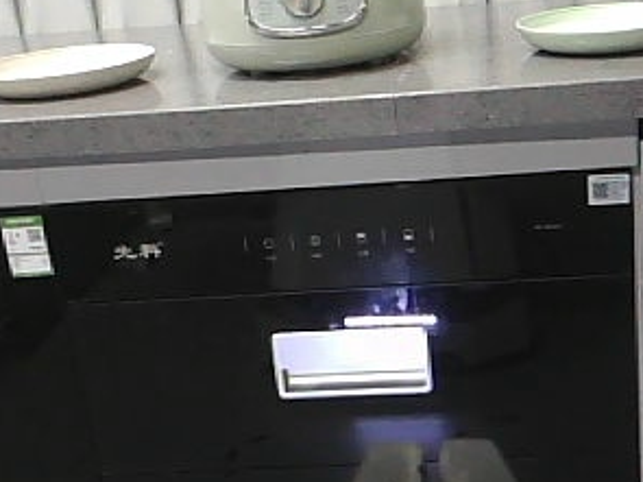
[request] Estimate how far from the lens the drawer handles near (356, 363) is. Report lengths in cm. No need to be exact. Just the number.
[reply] 114
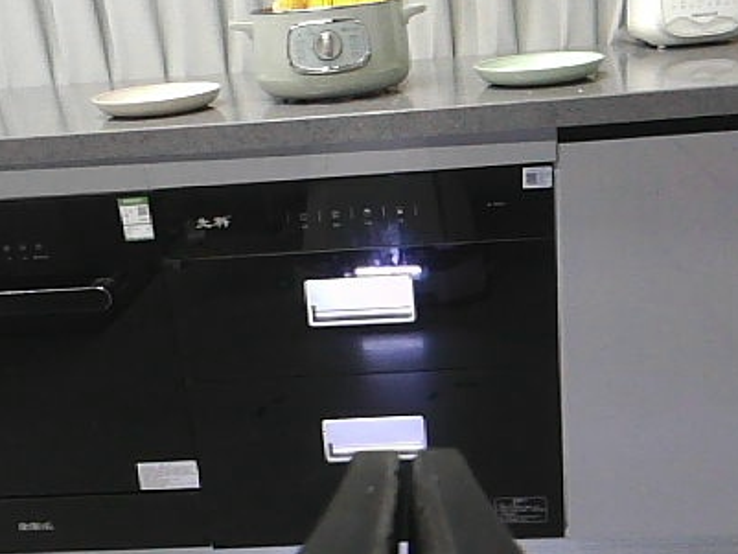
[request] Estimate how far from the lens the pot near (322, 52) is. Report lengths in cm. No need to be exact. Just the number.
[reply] 133
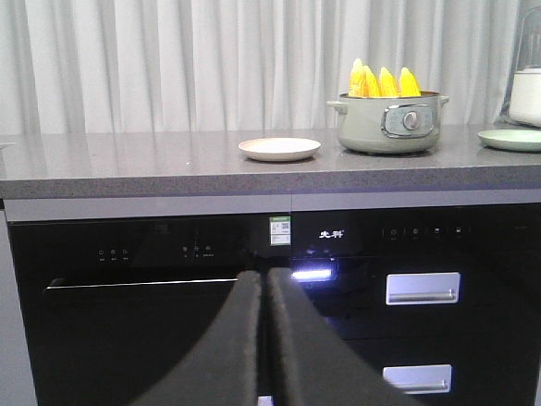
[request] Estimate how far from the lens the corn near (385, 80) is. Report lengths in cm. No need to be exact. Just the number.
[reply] 119
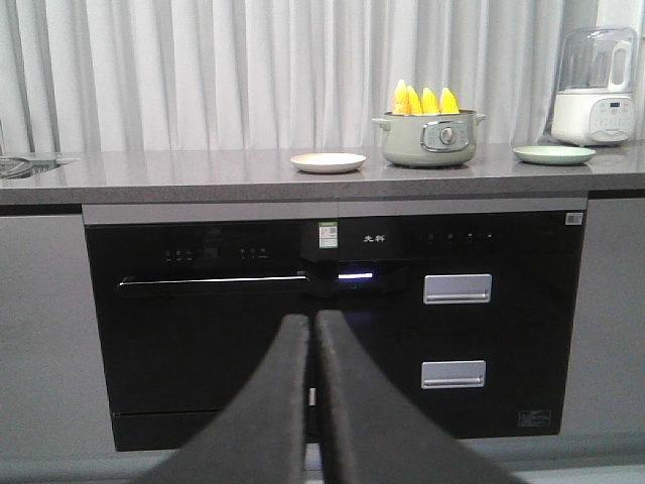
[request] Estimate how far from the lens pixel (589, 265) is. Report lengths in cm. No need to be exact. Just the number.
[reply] 122
